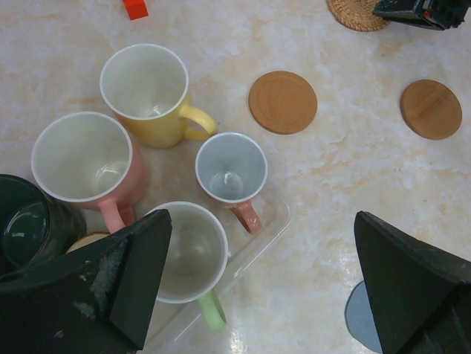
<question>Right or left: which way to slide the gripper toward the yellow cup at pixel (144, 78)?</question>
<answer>left</answer>
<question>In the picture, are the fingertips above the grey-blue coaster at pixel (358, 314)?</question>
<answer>yes</answer>
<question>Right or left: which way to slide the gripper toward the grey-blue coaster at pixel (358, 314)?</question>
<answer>right</answer>
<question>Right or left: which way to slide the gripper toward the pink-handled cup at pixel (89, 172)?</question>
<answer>left</answer>
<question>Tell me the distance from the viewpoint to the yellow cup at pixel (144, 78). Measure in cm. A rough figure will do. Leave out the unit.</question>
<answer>34</answer>
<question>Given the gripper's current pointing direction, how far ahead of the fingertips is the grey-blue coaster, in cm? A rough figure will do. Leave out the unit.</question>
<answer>4</answer>
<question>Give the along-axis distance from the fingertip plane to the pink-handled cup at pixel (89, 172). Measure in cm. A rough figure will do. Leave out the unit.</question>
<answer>16</answer>
